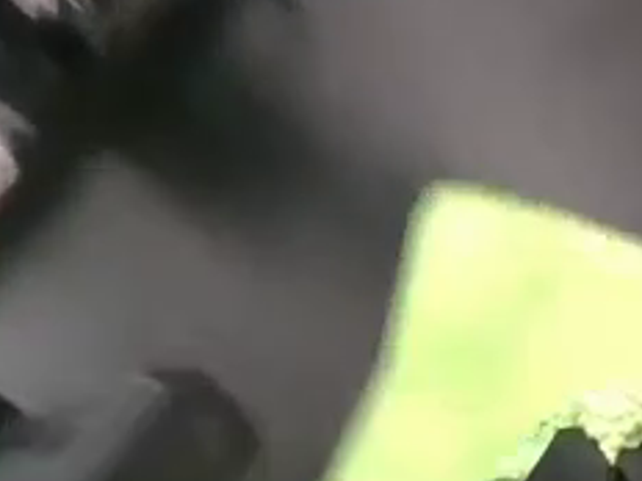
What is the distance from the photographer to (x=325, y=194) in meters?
0.33

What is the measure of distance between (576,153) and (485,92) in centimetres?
4.4

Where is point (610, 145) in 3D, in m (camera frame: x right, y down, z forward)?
(0.085, -0.029, 0.257)

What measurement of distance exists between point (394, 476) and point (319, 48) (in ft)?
0.55

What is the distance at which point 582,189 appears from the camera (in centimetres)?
25.9

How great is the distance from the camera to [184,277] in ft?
1.18

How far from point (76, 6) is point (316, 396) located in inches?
8.61

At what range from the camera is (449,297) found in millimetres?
267

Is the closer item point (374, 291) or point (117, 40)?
point (374, 291)

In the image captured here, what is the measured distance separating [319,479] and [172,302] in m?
0.10

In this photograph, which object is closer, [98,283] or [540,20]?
[540,20]

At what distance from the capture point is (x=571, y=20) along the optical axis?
28.1 centimetres

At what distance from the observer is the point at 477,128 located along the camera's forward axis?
0.956ft

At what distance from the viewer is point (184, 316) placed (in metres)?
0.35

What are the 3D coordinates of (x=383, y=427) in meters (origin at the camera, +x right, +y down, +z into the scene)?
(0.019, 0.056, 0.271)

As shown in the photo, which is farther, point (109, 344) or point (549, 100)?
point (109, 344)

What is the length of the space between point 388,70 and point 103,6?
15.7 cm

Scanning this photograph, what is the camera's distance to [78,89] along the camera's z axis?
16.94 inches

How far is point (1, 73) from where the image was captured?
15.97 inches

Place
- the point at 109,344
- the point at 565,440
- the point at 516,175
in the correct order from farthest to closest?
the point at 109,344 > the point at 516,175 > the point at 565,440

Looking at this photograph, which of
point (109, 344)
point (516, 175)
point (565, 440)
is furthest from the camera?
point (109, 344)

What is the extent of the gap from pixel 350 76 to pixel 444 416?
5.44 inches

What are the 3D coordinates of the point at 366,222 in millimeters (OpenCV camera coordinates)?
(16, -6, 309)
